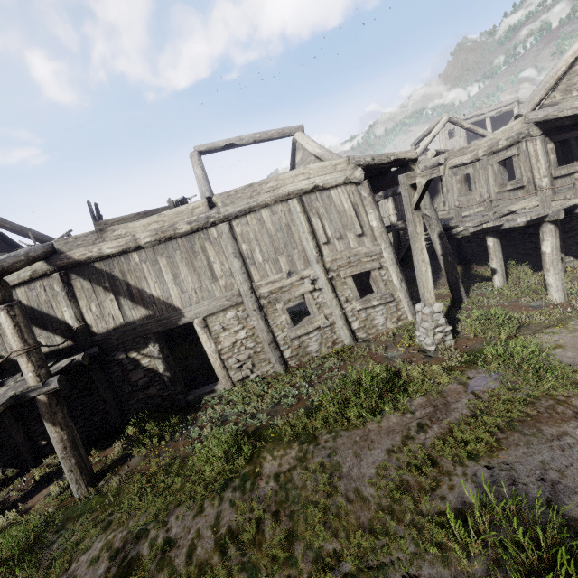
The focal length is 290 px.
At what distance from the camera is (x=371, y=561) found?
3.63 m

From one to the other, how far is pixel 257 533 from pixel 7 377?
7.25 m

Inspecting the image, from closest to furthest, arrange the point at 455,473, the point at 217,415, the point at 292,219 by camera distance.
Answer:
the point at 455,473 < the point at 217,415 < the point at 292,219

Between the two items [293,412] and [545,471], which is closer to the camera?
[545,471]

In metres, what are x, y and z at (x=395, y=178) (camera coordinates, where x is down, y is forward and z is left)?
(-4.06, 10.60, -3.89)

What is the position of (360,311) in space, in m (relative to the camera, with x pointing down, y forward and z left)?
(0.75, 9.79, -2.43)

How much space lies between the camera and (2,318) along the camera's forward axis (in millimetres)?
5934

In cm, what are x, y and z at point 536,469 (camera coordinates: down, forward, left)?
(258, 414, -356)

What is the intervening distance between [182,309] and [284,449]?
5.01m

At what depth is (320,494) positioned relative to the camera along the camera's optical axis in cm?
465

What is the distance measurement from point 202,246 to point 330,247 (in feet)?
13.3

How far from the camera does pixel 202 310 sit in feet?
28.9

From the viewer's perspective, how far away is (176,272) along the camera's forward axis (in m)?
8.67

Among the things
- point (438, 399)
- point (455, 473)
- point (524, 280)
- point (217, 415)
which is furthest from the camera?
point (524, 280)

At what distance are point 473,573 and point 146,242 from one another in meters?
9.25

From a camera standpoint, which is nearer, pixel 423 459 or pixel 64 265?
pixel 423 459

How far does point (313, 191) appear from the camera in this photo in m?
9.27

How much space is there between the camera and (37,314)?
8008 mm

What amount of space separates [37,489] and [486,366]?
11054mm

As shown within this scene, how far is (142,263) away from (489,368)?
30.9ft

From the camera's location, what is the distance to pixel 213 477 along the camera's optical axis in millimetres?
5570

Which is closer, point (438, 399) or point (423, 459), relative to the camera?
point (423, 459)

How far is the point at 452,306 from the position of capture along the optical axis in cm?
1036
